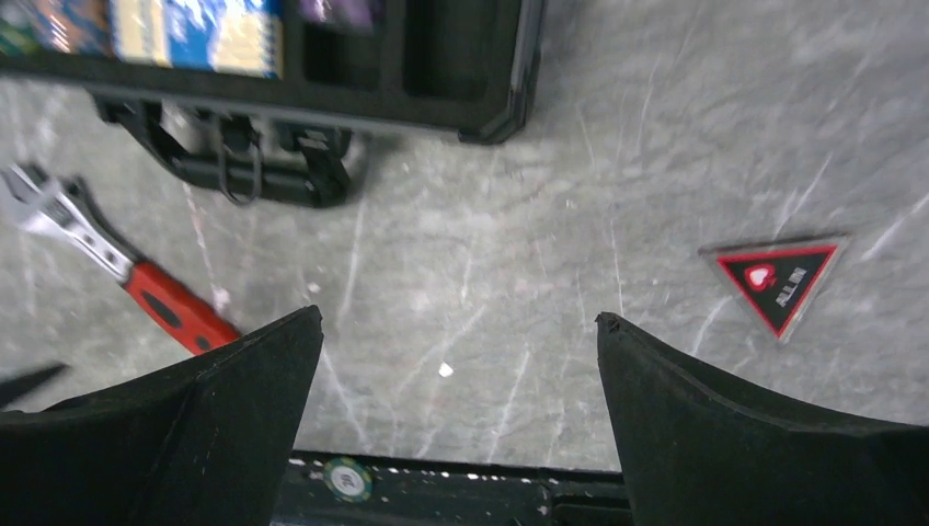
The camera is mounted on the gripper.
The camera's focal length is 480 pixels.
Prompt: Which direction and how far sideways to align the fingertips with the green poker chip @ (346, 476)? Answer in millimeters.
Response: 92 mm left

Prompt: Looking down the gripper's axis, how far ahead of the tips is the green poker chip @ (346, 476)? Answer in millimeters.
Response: 26 mm

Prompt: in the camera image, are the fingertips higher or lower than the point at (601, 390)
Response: higher

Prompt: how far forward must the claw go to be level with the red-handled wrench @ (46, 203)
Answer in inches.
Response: 7 in

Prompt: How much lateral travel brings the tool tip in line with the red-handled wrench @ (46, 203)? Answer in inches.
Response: 12 in left

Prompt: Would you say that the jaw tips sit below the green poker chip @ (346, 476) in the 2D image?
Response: no

